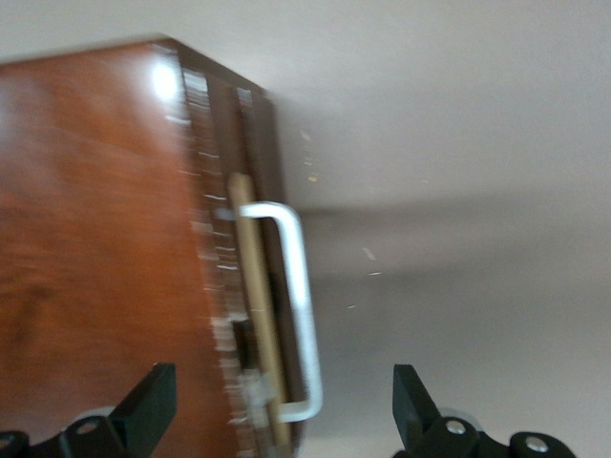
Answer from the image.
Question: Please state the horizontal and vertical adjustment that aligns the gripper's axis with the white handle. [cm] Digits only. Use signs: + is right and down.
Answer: 0.4, 7.3

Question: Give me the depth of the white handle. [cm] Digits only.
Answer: 26.3

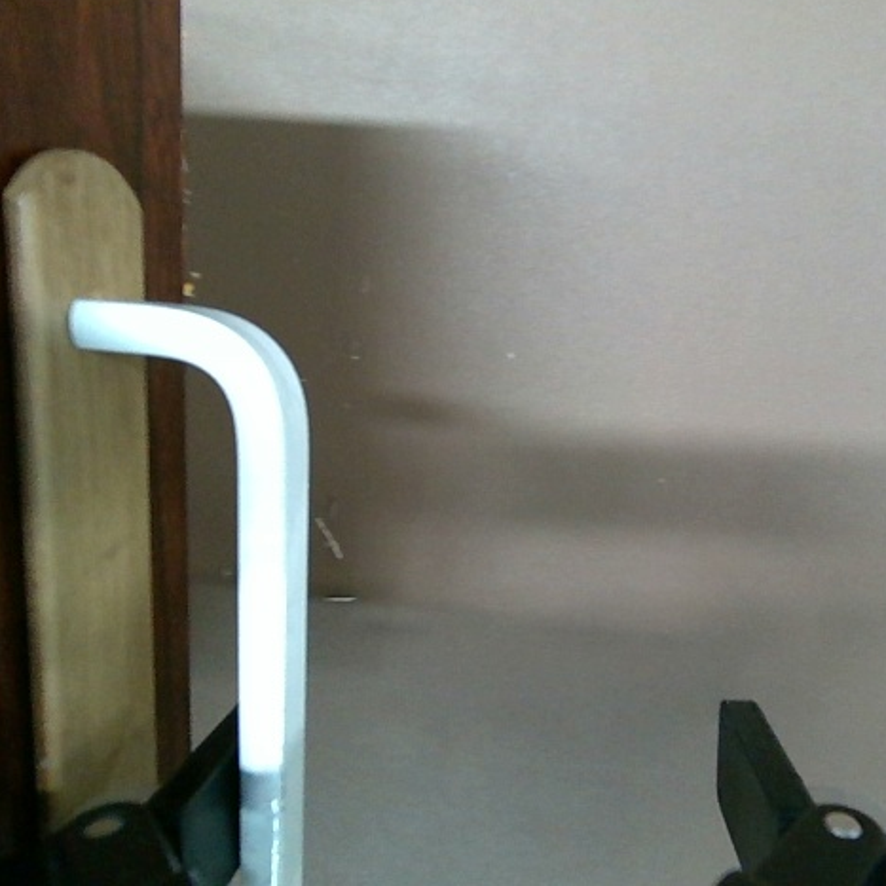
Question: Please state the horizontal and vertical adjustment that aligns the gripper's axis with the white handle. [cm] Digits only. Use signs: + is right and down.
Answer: -3.9, -8.1

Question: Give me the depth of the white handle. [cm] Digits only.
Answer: 11.0

